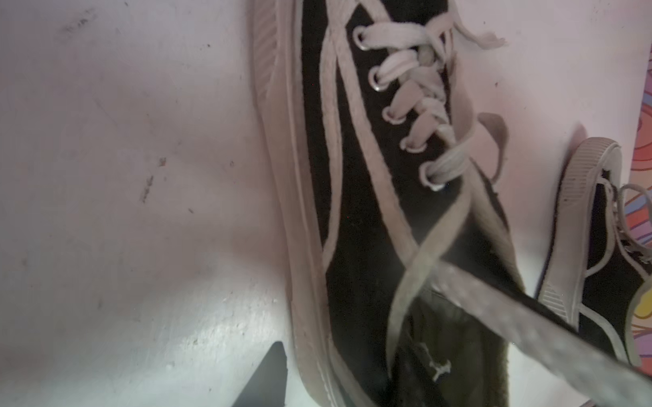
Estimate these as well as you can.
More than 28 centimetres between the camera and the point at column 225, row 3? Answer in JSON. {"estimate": false}
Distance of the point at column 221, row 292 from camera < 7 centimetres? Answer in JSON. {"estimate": false}
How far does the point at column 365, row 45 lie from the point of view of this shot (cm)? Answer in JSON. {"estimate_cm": 9.4}
